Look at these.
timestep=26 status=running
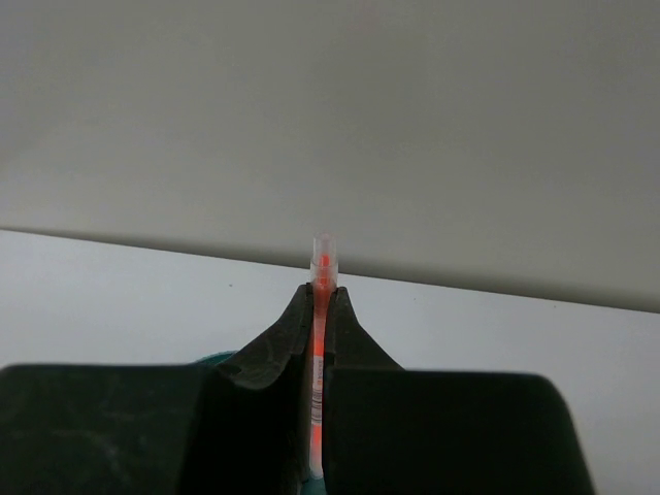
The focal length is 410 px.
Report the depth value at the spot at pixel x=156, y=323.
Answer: 17.1 in
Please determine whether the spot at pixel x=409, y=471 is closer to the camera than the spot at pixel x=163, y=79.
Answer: yes
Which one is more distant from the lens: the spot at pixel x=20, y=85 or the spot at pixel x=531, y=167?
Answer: the spot at pixel x=20, y=85
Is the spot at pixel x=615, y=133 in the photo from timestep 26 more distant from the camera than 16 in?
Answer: no
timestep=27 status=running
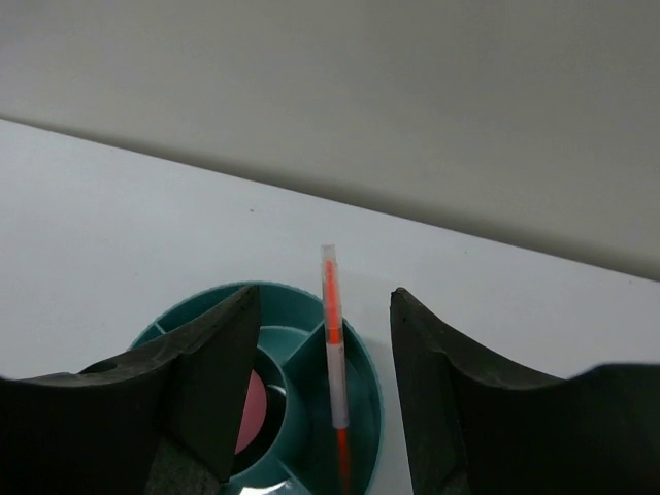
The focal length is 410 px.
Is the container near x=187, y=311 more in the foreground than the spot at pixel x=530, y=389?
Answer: no
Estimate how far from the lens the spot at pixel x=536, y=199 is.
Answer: 12.2 in
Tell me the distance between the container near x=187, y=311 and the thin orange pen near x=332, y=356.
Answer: 3.6 in
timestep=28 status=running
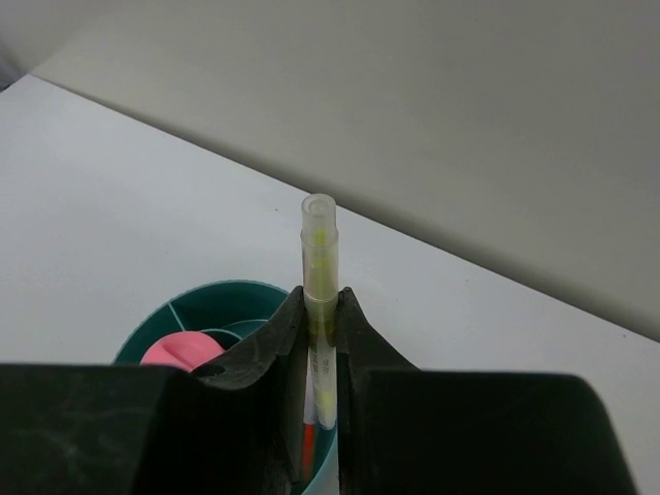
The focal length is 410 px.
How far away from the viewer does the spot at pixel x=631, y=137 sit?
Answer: 8.4 in
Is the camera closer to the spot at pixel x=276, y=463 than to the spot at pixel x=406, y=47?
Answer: yes
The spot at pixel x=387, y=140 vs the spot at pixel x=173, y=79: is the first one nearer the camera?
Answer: yes
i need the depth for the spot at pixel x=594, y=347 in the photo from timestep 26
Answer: 14.0 in
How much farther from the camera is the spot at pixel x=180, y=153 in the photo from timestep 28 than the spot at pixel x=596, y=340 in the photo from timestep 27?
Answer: 6.8 in
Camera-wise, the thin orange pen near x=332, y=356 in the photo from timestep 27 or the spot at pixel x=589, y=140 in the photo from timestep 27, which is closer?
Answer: the thin orange pen near x=332, y=356 in the photo from timestep 27
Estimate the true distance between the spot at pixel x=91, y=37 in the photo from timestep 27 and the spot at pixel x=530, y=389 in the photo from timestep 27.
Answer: 15.9 in
